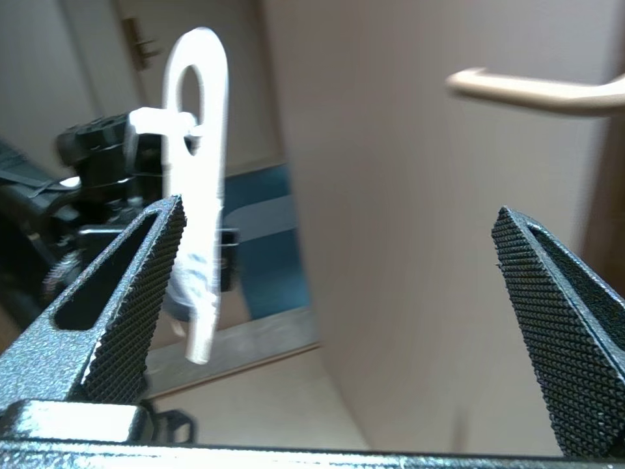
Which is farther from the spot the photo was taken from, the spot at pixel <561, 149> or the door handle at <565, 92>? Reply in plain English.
The spot at pixel <561, 149>, by depth.

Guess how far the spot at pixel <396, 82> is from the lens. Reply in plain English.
52.1cm or so.

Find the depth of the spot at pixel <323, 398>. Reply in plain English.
Looks like 125.7cm.

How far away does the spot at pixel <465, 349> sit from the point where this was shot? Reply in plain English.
Maybe 55.5cm.

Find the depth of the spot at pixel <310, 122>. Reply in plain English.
Depth: 87.3cm.

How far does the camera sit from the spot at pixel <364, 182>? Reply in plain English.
The depth is 70.5cm.

